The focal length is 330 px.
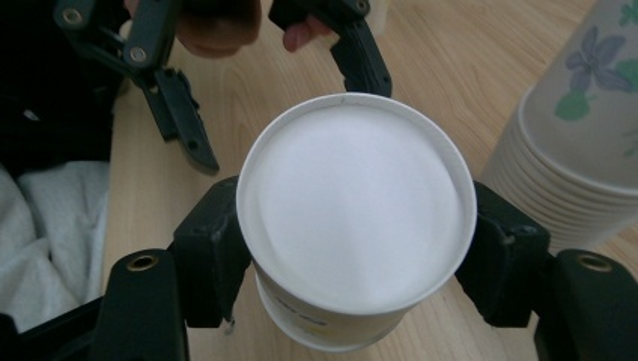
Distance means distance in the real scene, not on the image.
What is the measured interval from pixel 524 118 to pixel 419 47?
8.35 inches

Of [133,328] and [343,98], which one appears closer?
[133,328]

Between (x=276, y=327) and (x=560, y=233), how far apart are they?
0.168 metres

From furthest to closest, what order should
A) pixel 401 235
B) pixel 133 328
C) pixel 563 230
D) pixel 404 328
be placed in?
pixel 404 328 → pixel 563 230 → pixel 401 235 → pixel 133 328

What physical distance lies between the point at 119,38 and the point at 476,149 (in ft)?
0.801

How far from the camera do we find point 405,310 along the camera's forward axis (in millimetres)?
72

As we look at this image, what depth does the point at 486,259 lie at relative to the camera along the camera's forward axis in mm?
77

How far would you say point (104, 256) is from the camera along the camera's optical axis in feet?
0.828

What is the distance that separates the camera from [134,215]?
266 mm

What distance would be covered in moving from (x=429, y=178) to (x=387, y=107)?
22 mm

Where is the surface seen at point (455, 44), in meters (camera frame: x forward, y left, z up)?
(0.328, -0.139, 0.138)

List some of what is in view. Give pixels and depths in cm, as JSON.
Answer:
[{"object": "cup", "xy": [357, 218], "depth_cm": 7.8}]

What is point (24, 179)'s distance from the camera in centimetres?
29.8

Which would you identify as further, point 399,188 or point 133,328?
point 399,188

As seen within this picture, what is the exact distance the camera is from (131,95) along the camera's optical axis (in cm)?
35.0

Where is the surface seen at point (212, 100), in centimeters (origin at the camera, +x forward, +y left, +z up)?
(32.9, 10.5, 8.2)

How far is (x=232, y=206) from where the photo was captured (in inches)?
3.14

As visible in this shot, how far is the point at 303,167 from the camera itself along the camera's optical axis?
3.31 inches
